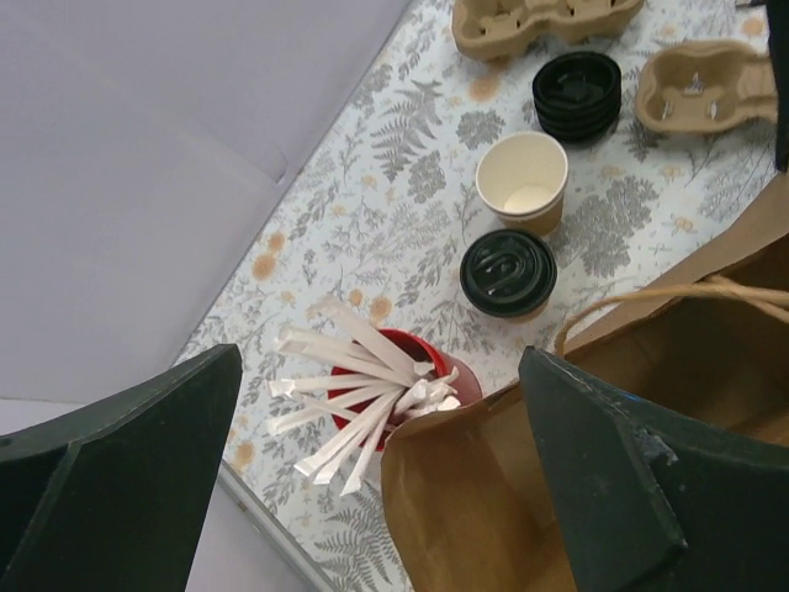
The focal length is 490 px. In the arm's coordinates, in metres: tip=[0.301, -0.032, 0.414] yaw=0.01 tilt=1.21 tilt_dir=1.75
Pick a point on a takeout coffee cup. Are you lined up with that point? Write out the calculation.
Takeout coffee cup: at (522, 173)
Going straight down, the gripper lands at: (538, 423)
Gap right in the picture ≈ 0.016 m, after correcting for the viewing angle (in raw pixels, the point is left of the landing spot)
Gap up in the picture ≈ 0.233 m
Picture right, in the arm's axes = (cos(yaw), sin(yaw)) = (cos(0.01), sin(0.01)) = (1.000, 0.010)
Picture up, in the arm's axes = (-sin(yaw), cos(yaw)) = (-0.010, 1.000)
Move = gap right × picture right + gap up × picture up = 0.016 × (1.000, 0.010) + 0.233 × (-0.010, 1.000) = (0.014, 0.233) m
Goal = tip + move = (0.301, -0.032) + (0.014, 0.233) = (0.315, 0.201) m
Length of the move = √(0.014² + 0.233²) = 0.233 m
Lined up (within 0.02 m)? 0.233 ≥ 0.02, so no
